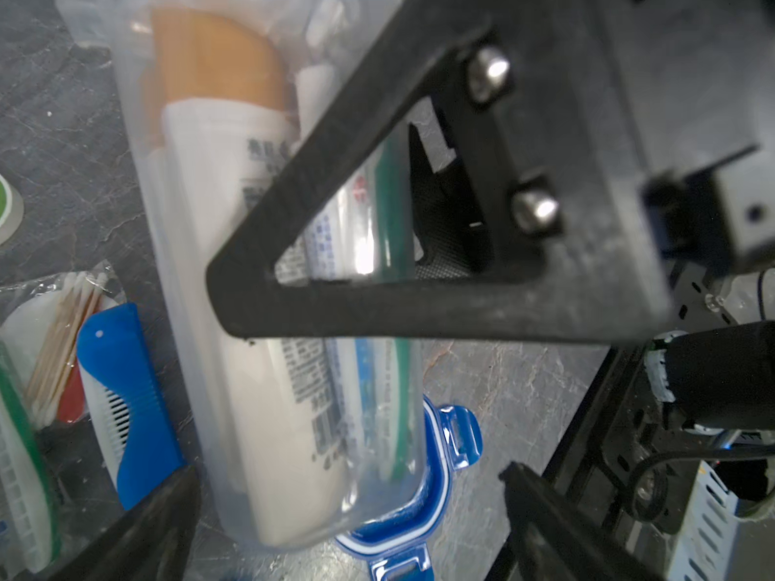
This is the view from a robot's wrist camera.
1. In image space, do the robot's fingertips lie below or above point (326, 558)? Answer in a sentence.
The robot's fingertips appear above point (326, 558) in the photo.
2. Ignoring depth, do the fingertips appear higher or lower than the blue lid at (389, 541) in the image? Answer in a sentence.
The fingertips are higher in the image.
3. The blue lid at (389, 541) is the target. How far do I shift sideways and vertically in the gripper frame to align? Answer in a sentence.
Aligning the claw with the blue lid at (389, 541) in the gripper's frame takes 2.0cm right and 8.8cm down.
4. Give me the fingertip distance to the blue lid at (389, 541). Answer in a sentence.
The gap between the jaw tips and the blue lid at (389, 541) is about 9.5cm.
